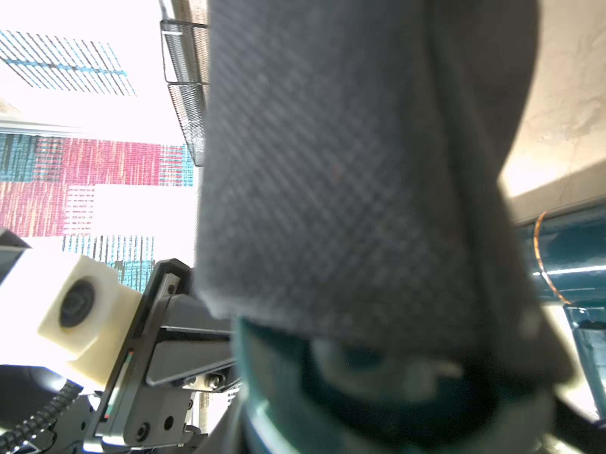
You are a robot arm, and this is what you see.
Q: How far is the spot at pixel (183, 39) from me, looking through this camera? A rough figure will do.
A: ~0.52 metres
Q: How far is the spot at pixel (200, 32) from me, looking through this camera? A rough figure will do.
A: ~0.51 metres
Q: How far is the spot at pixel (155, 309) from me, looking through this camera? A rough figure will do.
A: ~0.17 metres
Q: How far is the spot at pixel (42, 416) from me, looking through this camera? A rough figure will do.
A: ~0.20 metres
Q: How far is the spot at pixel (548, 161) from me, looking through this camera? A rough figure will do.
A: ~0.22 metres
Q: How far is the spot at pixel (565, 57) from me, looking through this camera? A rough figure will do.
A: ~0.20 metres
